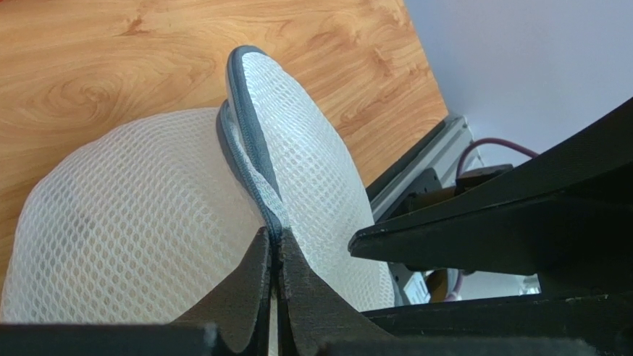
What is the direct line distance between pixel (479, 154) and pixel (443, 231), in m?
0.693 m
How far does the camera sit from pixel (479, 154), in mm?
817 mm
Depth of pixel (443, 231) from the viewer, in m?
0.166 m
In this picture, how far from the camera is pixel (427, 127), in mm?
674 mm
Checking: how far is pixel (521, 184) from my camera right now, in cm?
15.5 cm
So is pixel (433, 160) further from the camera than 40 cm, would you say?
Yes
